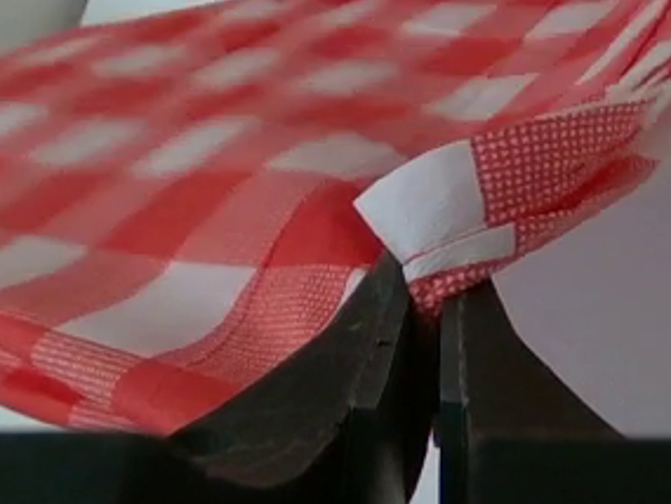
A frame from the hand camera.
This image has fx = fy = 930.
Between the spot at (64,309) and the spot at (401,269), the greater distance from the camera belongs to the spot at (64,309).
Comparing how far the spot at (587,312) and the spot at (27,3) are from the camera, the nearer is the spot at (587,312).
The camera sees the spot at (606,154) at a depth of 143mm.
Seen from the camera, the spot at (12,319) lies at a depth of 201mm.
